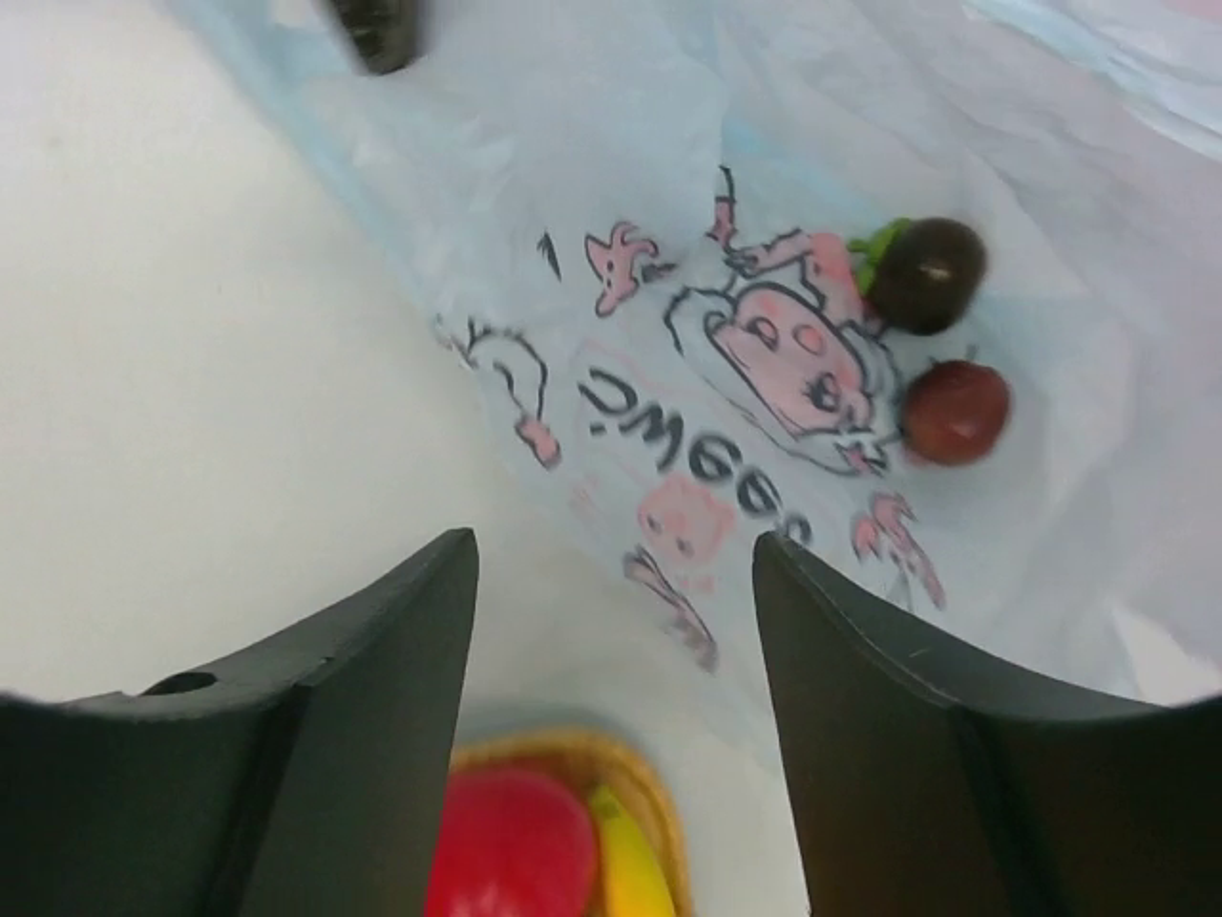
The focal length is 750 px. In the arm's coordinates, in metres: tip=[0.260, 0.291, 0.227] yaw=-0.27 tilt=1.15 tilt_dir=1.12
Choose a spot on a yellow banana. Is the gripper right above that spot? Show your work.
Yellow banana: at (634, 889)
Spot straight below the gripper: (448, 595)
Offset right in the image ≈ 0.061 m
Offset up in the image ≈ -0.107 m
Image right, in the arm's axes = (cos(yaw), sin(yaw)) = (cos(-0.27), sin(-0.27)) = (0.964, -0.267)
Image up, in the arm's axes = (-sin(yaw), cos(yaw)) = (0.267, 0.964)
Move = offset right × image right + offset up × image up = 0.061 × (0.964, -0.267) + (-0.107) × (0.267, 0.964) = (0.030, -0.119) m
New position = tip + move = (0.260, 0.291) + (0.030, -0.119) = (0.290, 0.172) m
Distance to move = √(0.030² + (-0.119)²) = 0.123 m
Lined up (within 0.02 m)? 0.123 ≥ 0.02, so no
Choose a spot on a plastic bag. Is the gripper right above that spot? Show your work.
Plastic bag: at (638, 234)
Spot straight below the gripper: (448, 595)
Offset right in the image ≈ 0.087 m
Offset up in the image ≈ 0.186 m
Image right, in the arm's axes = (cos(yaw), sin(yaw)) = (cos(-0.27), sin(-0.27)) = (0.964, -0.267)
Image up, in the arm's axes = (-sin(yaw), cos(yaw)) = (0.267, 0.964)
Move = offset right × image right + offset up × image up = 0.087 × (0.964, -0.267) + 0.186 × (0.267, 0.964) = (0.134, 0.156) m
New position = tip + move = (0.260, 0.291) + (0.134, 0.156) = (0.394, 0.447) m
Distance to move = √(0.134² + 0.156²) = 0.206 m
Lined up (within 0.02 m)? 0.206 ≥ 0.02, so no
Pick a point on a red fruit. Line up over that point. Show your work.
Red fruit: at (957, 409)
Spot straight below the gripper: (448, 595)
Offset right in the image ≈ 0.253 m
Offset up in the image ≈ 0.099 m
Image right, in the arm's axes = (cos(yaw), sin(yaw)) = (cos(-0.27), sin(-0.27)) = (0.964, -0.267)
Image up, in the arm's axes = (-sin(yaw), cos(yaw)) = (0.267, 0.964)
Move = offset right × image right + offset up × image up = 0.253 × (0.964, -0.267) + 0.099 × (0.267, 0.964) = (0.270, 0.028) m
New position = tip + move = (0.260, 0.291) + (0.270, 0.028) = (0.530, 0.319) m
Distance to move = √(0.270² + 0.028²) = 0.271 m
Already lined up (within 0.02 m)? 0.271 ≥ 0.02, so no
